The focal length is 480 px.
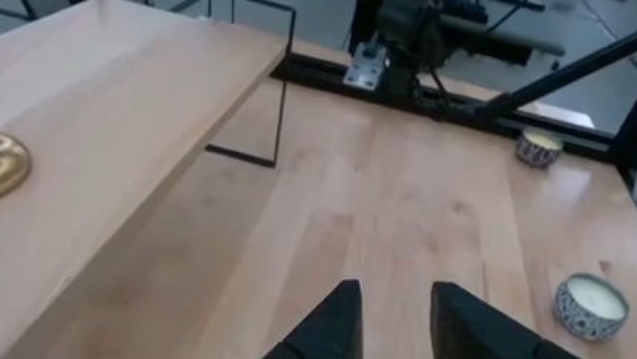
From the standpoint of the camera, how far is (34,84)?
1.132 ft

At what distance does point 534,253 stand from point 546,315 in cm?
9.2

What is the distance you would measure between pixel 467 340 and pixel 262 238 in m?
0.404

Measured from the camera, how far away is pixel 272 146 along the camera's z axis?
1.986 feet

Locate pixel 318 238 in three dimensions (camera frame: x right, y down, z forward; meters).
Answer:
(0.001, 0.060, 0.483)

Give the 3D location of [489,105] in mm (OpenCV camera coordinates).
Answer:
(265, -113, 728)

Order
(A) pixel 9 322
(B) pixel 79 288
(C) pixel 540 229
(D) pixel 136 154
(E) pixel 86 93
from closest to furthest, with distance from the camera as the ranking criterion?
(A) pixel 9 322, (B) pixel 79 288, (D) pixel 136 154, (E) pixel 86 93, (C) pixel 540 229

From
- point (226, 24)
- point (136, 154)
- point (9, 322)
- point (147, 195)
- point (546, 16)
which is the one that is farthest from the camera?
point (546, 16)

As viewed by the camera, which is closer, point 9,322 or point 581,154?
point 9,322

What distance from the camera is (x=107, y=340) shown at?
35.7cm

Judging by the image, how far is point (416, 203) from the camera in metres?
0.557

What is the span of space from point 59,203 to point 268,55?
10.06 inches

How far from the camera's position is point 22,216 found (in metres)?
0.243

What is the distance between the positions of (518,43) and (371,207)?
65.1 centimetres

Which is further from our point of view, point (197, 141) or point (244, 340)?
point (244, 340)

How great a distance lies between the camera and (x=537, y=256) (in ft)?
1.680

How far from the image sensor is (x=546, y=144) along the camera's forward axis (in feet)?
2.181

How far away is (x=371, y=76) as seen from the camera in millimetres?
782

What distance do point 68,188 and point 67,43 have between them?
19.3 cm

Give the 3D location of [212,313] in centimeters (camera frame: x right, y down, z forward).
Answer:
(-8.6, 11.0, 39.0)

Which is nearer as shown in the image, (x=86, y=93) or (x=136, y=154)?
(x=136, y=154)

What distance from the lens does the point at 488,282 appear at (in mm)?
467

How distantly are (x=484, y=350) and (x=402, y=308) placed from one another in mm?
369
